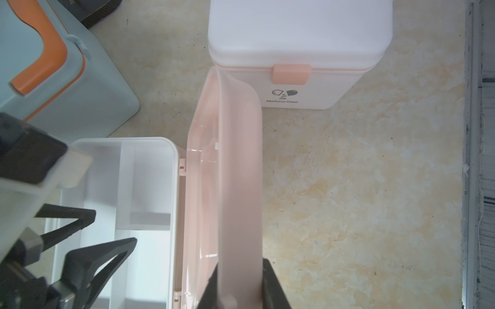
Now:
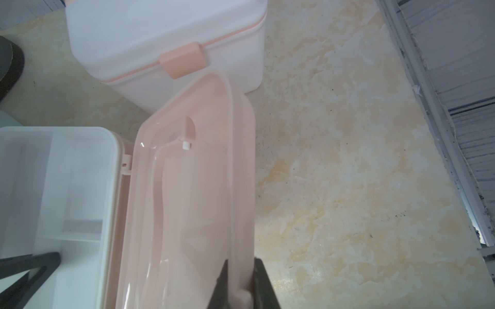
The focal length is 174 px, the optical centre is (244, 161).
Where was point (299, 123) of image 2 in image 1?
[351, 155]
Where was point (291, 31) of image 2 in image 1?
[375, 68]
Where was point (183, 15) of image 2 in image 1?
[315, 43]
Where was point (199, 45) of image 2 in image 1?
[310, 69]
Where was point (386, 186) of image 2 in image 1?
[404, 239]
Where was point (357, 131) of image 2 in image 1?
[399, 184]
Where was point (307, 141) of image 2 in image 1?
[352, 174]
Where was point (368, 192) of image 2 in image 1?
[387, 238]
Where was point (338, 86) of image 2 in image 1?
[397, 137]
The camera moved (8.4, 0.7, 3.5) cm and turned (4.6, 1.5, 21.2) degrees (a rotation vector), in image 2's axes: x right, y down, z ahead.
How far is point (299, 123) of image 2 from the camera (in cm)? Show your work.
Match in image 1: (351, 155)
Lens distortion: small
Without the rotation = (351, 155) rotated by (-4.6, -1.5, -21.2) degrees = (337, 132)
Shift in x = 337 - 299 = 38 px
Pixels from centre = 337 - 244 = 93 px
Depth = (focal length · move right - pixels from centre · move ahead) / shift = (174 · 8.4 - 93 · 3.5) / 38 = (1461.6 - 325.5) / 38 = 1136.1 / 38 = 29.9 cm
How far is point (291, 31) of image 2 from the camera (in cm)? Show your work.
Match in image 1: (375, 68)
Lens distortion: small, but non-square pixels can throw off triangulation
Estimated depth ≈ 32.4 cm
